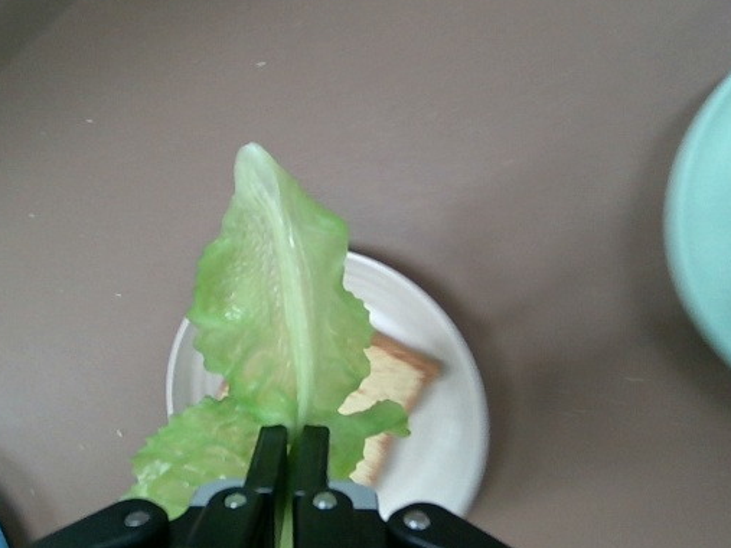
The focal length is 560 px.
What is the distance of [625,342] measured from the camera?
0.995 feet

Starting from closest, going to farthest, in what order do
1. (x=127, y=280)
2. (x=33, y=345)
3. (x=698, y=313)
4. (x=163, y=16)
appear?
1. (x=698, y=313)
2. (x=163, y=16)
3. (x=127, y=280)
4. (x=33, y=345)

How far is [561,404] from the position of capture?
316 millimetres

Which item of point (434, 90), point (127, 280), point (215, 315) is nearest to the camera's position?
point (215, 315)

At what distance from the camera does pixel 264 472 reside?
132mm

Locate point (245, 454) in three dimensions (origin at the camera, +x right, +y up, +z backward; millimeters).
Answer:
(-33, -50, -154)

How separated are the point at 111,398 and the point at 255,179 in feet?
1.023

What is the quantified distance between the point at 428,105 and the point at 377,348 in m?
0.141

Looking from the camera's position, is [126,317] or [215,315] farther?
[126,317]

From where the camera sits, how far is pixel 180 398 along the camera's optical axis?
36.1cm

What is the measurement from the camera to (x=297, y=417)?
0.151 m

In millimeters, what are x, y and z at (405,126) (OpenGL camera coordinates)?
(23, 86, -324)

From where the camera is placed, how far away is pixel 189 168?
1.193 feet

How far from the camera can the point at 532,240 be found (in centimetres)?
31.1

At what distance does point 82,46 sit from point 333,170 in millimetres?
209

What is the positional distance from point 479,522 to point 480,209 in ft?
0.602

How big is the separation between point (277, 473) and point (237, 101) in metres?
0.275

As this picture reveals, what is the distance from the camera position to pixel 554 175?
0.304m

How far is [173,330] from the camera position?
1.240 feet

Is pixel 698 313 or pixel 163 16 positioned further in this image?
pixel 163 16

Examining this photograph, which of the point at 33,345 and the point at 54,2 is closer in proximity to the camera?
the point at 54,2

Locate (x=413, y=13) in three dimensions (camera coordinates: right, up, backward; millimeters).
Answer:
(27, 149, -316)

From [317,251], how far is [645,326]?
0.219 m
